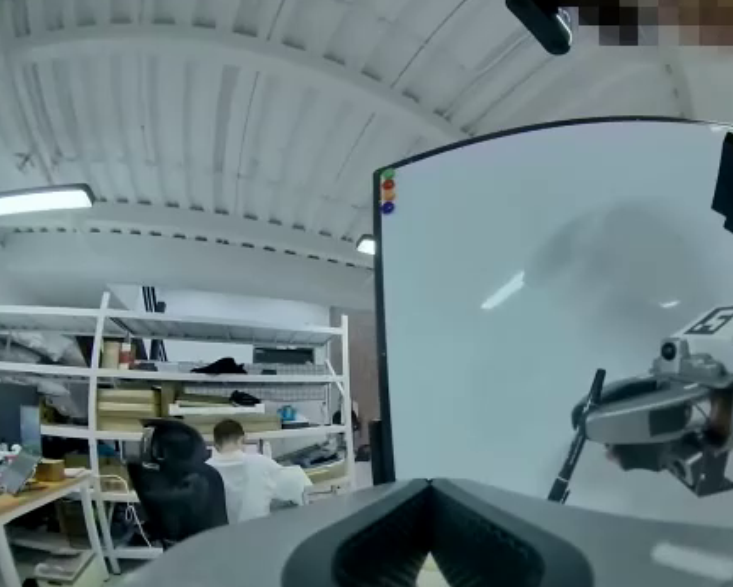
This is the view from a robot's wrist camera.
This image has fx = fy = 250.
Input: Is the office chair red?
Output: No, it's black.
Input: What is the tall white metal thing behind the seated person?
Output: A storage shelf
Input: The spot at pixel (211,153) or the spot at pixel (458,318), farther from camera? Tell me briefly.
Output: The spot at pixel (211,153) sits farther back.
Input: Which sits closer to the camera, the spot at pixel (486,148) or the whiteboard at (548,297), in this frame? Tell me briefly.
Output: Looks like the whiteboard at (548,297).
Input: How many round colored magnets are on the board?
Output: Four
